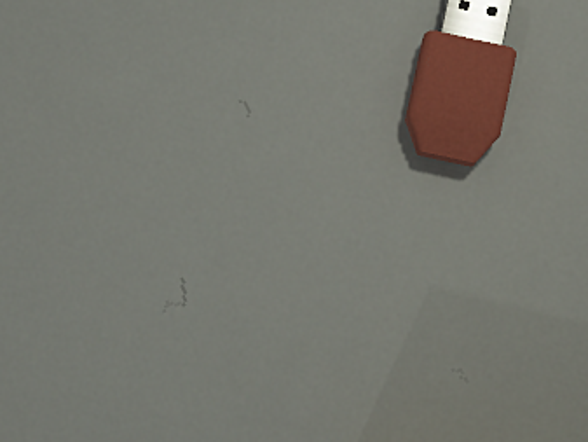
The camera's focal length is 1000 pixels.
[request] Can you tell if the point at (452,117) is more than 10 centimetres away from the camera? True or false?
[reply] True.
[request] What's the distance to the point at (334,37) from the camera position?
[reply] Depth: 19.2 centimetres.
[request] I want to know how far the plug located at (463,74) is from the camera.
[reply] 18.3 centimetres or so.
[request] Estimate how far from the lens the point at (560,51) is.
[reply] Estimated at 19.1 centimetres.
[request] Camera distance of the point at (288,194)?
[reply] Its depth is about 18.9 centimetres.
[request] How far off is the point at (560,51) from the plug located at (463,74)?
[reply] Close to 2.2 centimetres.
[request] From where this photo was taken, how far away is the point at (320,226)?
[reply] The camera is 18.8 centimetres from the point at (320,226).
[request] Judging from the image, how far is the point at (320,226) from the point at (288,194)?
[reply] It comes to 0.8 centimetres.
